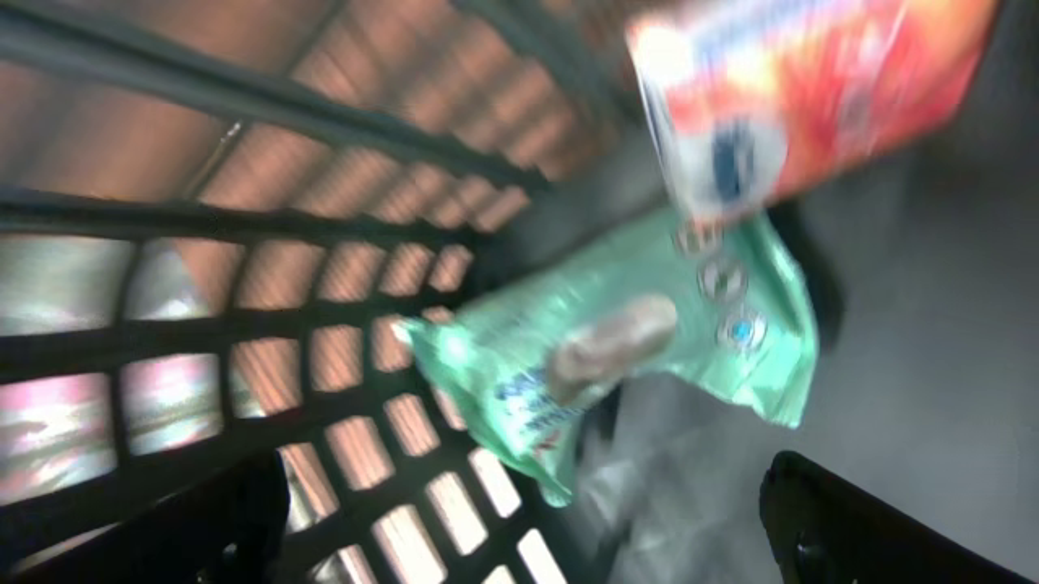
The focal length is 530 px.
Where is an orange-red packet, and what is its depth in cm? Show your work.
Location: (812, 88)
Endpoints: (650, 130), (983, 49)
Size in pixels = sqrt((983 - 650)^2 + (130 - 49)^2) = 343 px
Physical size ≈ 7.5 cm
Distance from the camera = focal length * physical size / size in pixels = 530 * 7.5 / 343 = 11.6 cm
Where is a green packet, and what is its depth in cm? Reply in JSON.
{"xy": [625, 365], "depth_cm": 16.0}
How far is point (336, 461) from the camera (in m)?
0.153
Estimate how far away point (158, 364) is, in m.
0.116
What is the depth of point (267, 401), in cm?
13.9
